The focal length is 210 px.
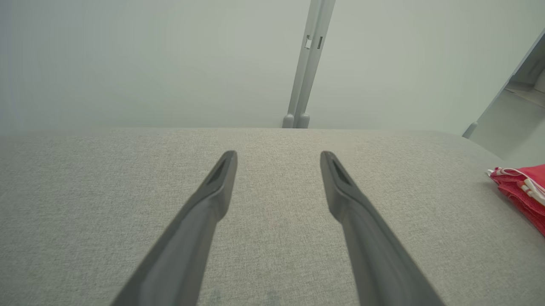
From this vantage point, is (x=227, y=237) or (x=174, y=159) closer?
(x=227, y=237)

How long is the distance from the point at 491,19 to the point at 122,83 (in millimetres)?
1175

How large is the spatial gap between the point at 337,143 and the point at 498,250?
25.6cm

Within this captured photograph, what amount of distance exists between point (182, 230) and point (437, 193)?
376 mm

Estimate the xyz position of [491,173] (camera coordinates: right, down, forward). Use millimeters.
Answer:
(406, 47, 370)

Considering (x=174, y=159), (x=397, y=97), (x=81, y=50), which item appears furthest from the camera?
(x=397, y=97)

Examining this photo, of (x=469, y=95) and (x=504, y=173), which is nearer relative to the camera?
(x=504, y=173)

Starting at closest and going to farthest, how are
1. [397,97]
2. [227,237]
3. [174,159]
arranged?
[227,237] < [174,159] < [397,97]

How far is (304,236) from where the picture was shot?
0.223 metres

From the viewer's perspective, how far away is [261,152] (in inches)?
12.89

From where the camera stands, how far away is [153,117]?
609 mm

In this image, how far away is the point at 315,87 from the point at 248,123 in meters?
0.255

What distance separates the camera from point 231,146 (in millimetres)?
331

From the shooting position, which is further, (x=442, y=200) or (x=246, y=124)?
(x=246, y=124)

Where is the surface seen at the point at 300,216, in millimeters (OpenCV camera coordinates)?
(32, 79, 243)

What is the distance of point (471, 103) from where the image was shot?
0.890 metres

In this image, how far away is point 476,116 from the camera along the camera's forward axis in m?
0.953

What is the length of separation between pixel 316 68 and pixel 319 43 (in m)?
0.070

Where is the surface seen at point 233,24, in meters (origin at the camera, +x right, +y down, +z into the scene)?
(-0.099, -0.308, 0.512)

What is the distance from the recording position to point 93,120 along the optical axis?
1.855 ft

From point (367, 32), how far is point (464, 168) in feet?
1.474

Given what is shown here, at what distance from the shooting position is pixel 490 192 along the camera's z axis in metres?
0.340

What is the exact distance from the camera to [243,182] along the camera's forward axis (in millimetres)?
270
